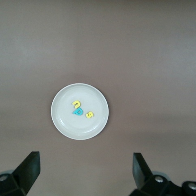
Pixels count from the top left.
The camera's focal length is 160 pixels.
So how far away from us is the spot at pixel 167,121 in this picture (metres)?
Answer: 0.561 m
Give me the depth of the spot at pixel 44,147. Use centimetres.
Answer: 58.5 cm
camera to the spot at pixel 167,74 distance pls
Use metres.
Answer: 0.542 m
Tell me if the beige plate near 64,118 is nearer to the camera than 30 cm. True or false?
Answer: False
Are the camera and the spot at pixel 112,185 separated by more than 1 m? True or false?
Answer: False
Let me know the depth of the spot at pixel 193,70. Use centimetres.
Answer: 53.9 cm
